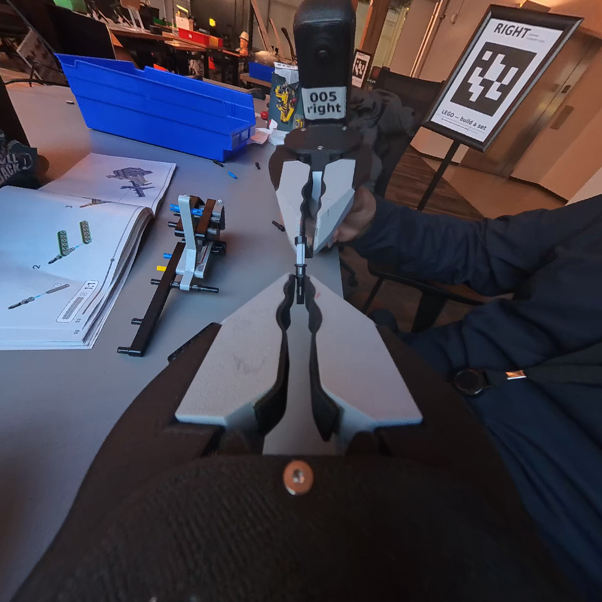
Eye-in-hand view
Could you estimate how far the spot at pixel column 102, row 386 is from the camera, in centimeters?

About 16.5 cm from the camera.

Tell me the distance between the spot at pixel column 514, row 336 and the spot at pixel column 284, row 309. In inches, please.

~12.4 in

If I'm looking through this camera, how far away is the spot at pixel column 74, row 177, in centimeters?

Somewhere near 34.1 cm.

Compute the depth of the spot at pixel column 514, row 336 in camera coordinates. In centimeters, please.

Approximately 29.0 cm.

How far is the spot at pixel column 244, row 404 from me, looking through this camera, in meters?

About 0.067 m from the camera.

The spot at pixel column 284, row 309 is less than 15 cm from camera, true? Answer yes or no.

Yes

